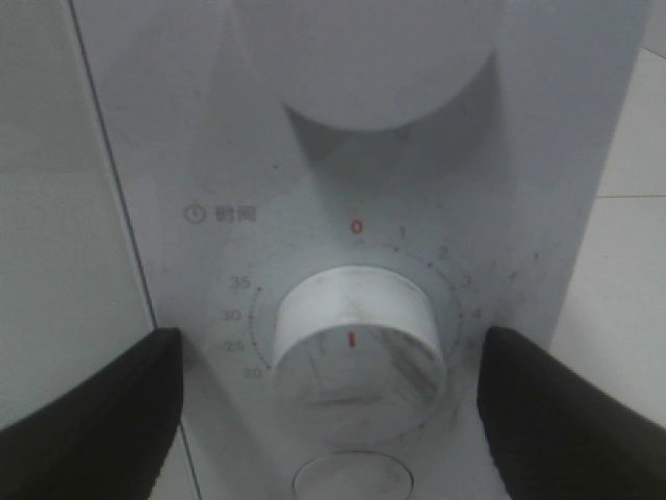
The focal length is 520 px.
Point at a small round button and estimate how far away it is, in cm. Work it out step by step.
Pixel: (350, 481)
Edge pixels: (295, 475), (411, 475)
Apparent size = 411 − 295 = 116 px
True size ≈ 3.4 cm
Depth = focal length × true size ÷ apparent size = 520 × 3.4 ÷ 116 = 15.2 cm
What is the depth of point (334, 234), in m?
0.106
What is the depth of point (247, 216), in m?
0.104
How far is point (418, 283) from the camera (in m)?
0.113
